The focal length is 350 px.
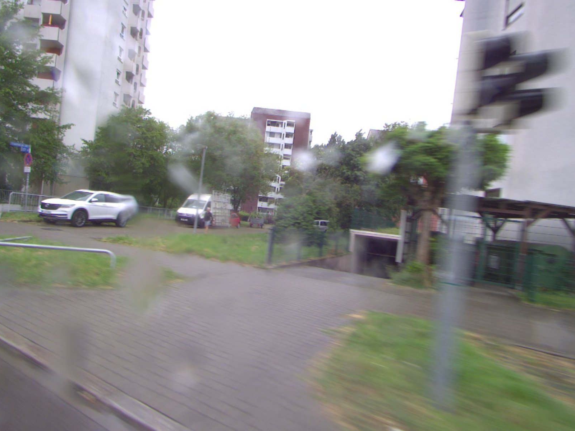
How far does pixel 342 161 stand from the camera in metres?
42.2

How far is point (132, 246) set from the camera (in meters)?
11.3

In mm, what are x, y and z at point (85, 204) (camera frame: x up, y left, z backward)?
(481, 9423, -16068)

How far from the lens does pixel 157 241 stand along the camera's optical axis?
1269cm

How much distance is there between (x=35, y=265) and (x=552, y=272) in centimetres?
1264

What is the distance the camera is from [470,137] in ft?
9.57

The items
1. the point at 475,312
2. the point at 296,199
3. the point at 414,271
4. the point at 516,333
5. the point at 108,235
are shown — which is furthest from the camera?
the point at 296,199

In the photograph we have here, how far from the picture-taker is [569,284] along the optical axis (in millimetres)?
10227

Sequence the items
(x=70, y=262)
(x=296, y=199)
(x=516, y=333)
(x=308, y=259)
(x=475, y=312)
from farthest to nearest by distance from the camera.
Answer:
(x=296, y=199) → (x=308, y=259) → (x=475, y=312) → (x=70, y=262) → (x=516, y=333)

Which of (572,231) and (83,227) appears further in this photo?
(83,227)

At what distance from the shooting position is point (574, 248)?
33.4ft

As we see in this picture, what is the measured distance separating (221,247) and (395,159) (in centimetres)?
686

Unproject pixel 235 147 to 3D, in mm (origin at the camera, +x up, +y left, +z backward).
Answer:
(5801, 4677, -31513)

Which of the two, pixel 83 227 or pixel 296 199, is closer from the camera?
pixel 83 227

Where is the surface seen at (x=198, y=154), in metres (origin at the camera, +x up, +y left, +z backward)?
(5.33, 8.13, -31.93)

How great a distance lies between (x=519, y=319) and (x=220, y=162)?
30.1 meters

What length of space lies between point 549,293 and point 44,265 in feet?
38.3

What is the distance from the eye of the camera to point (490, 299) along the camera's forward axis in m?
8.82

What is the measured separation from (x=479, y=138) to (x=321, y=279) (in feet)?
20.9

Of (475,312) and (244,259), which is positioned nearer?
(475,312)

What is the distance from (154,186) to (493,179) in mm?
37879

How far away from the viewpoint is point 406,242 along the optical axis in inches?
518

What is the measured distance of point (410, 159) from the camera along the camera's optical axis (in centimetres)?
927
